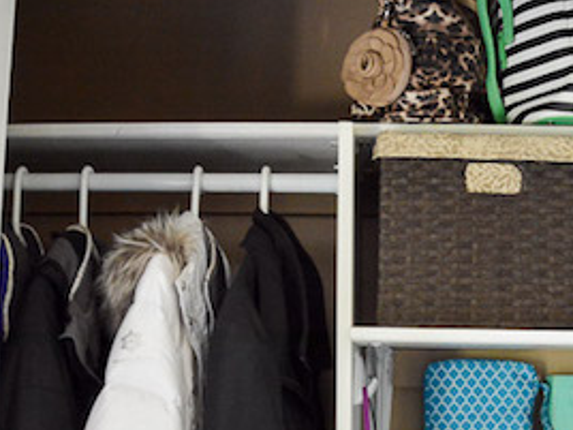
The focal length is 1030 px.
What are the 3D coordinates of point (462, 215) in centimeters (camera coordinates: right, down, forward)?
(29, 0, 170)

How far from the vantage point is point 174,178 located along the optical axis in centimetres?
183

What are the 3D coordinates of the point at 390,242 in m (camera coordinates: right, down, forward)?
(0.17, 0.05, 1.72)

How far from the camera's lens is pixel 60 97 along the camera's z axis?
2211 mm

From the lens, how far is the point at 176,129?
5.89 ft

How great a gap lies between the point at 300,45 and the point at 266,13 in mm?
100

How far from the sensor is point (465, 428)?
1.90 m

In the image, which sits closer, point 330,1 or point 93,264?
point 93,264

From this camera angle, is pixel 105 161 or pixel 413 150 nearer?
pixel 413 150

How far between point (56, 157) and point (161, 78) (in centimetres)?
31

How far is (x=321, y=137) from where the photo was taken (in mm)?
1780

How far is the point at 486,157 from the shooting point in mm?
1706

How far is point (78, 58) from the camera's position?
222 cm

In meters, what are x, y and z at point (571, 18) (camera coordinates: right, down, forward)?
(0.51, -0.35, 1.81)

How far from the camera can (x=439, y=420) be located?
6.31ft

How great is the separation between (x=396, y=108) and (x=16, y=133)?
65 cm

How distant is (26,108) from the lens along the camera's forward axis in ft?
7.28

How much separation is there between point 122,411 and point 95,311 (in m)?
0.25

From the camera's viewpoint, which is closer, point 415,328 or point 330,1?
point 415,328

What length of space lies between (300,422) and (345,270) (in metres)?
0.27

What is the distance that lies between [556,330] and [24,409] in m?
0.84
